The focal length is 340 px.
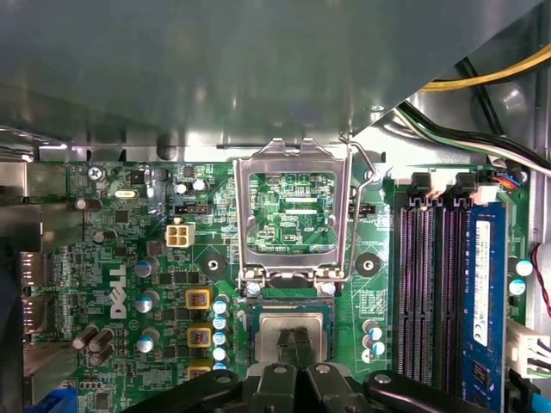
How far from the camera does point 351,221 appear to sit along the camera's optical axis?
0.541ft

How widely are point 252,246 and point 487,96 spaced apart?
0.463 feet

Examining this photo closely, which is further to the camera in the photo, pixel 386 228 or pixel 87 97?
pixel 386 228

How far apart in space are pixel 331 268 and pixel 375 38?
121 mm

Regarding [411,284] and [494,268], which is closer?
[494,268]

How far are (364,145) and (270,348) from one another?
0.359 ft

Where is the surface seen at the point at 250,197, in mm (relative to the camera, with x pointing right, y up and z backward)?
(-12, 6, -163)

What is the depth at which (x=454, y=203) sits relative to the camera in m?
0.152

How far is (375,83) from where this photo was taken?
3.02 inches

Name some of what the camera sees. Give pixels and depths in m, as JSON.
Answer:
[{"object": "cpu", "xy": [269, 334], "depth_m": 0.159}]

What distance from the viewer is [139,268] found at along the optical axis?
15.6 cm

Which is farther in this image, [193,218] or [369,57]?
[193,218]

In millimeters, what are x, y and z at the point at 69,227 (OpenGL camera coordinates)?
(-93, -8, -152)

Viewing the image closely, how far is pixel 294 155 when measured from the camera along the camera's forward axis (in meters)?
0.137

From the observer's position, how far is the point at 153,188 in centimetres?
16.4

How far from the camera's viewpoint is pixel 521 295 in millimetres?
167

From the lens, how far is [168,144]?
16.2cm

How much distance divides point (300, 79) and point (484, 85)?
0.145m
